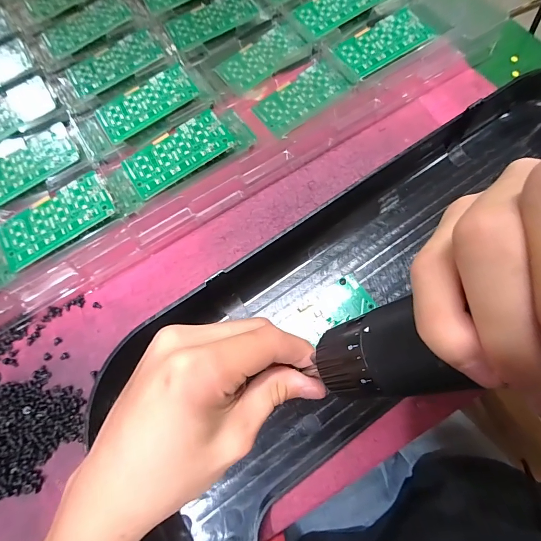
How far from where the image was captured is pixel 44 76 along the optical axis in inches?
13.69

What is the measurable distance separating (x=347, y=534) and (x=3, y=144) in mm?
512

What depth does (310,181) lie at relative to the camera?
31.6 centimetres

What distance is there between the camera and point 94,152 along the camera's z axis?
0.313m

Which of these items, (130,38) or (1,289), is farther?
(130,38)

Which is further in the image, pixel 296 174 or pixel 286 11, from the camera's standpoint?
pixel 286 11

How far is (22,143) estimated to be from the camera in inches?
12.50

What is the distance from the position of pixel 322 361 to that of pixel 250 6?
1.280 feet

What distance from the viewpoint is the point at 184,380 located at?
13.9cm

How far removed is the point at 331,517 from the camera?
1.241 feet

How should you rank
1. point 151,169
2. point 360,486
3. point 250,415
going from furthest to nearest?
point 360,486 > point 151,169 > point 250,415

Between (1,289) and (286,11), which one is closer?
(1,289)

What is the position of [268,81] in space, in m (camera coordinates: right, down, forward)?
(-0.002, -0.194, 0.353)

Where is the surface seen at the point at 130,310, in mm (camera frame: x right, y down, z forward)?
(-112, 33, 278)

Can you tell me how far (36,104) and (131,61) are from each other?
0.328 ft

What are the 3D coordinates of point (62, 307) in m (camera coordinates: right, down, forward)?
(-0.170, 0.030, 0.282)

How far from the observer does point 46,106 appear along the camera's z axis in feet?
1.086

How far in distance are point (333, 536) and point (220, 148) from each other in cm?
41.2

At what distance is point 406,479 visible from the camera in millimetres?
388

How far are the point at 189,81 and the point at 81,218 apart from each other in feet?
0.541

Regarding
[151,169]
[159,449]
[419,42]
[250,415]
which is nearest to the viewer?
[159,449]

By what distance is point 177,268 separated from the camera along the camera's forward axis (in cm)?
29.1

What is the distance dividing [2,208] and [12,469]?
0.674 feet
